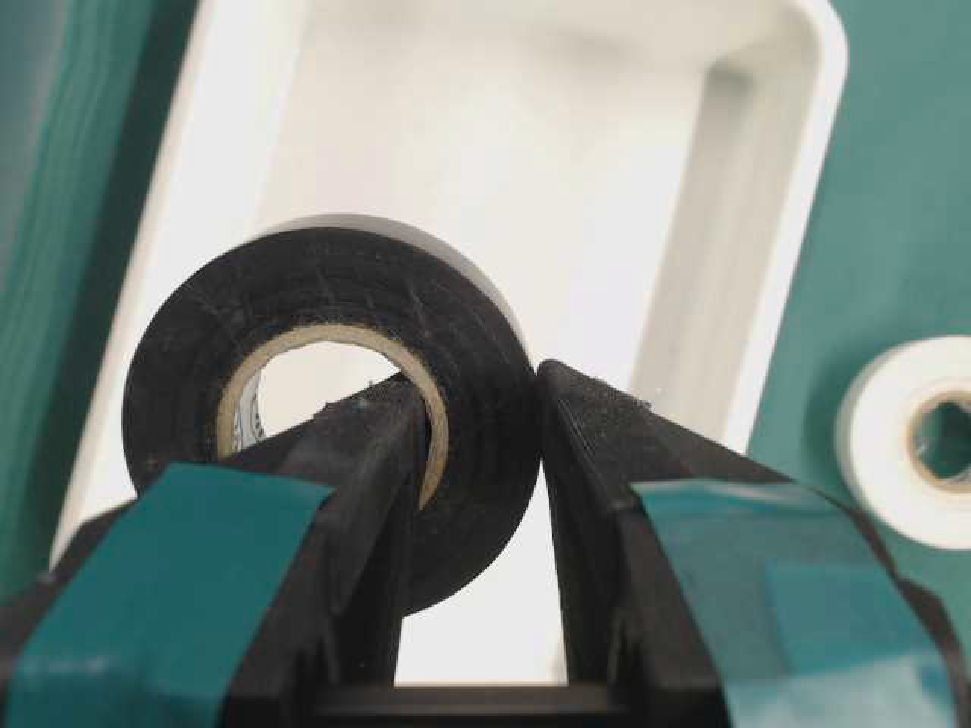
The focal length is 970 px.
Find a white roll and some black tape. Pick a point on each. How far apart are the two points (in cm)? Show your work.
White roll: pixel (918, 378), depth ≈ 35.1 cm
Black tape: pixel (284, 281), depth ≈ 14.2 cm
Gap across the image ≈ 19.1 cm
Depth gap = 35.1 - 14.2 = 20.9 cm
Total distance = sqrt(gap across the image^2 + depth gap^2) = sqrt(19.1^2 + 20.9^2) = 28.3 cm
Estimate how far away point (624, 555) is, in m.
0.089
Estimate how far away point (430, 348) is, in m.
0.145
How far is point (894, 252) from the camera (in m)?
0.369
